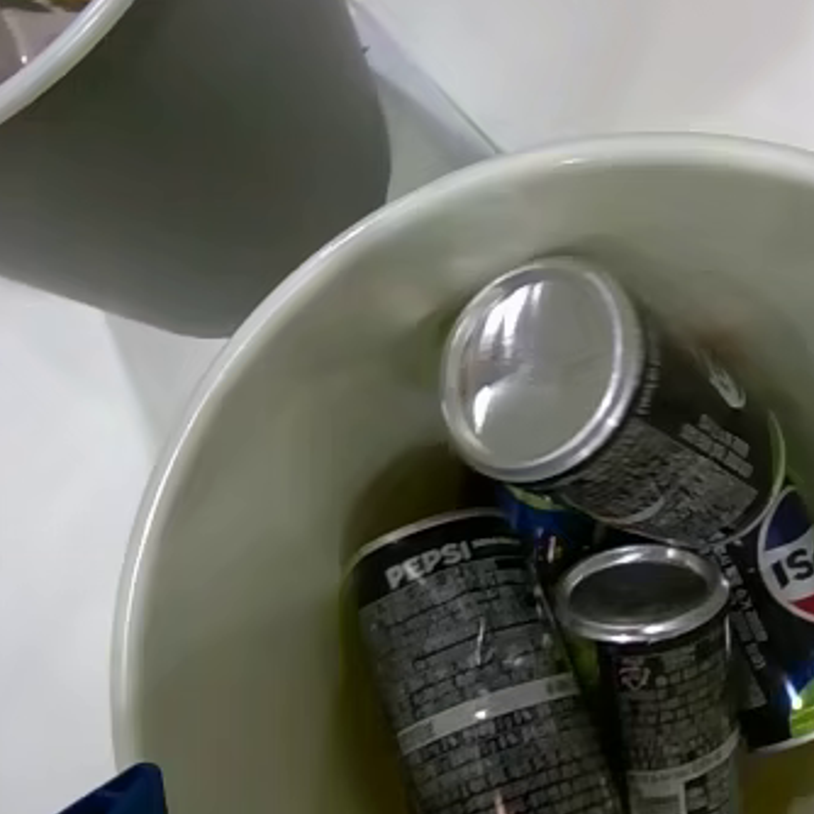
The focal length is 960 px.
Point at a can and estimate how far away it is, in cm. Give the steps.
Position in the image: (503, 766)
Opposite edges: (398, 742), (576, 683)
Size in pixels = sqrt((576 - 398)^2 + (742 - 683)^2) = 188 px
True size ≈ 5.1 cm
Depth = focal length * true size / size in pixels = 960 * 5.1 / 188 = 26.0 cm
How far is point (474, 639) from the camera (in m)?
0.254
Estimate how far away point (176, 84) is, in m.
0.244
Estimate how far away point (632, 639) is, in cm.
25.8
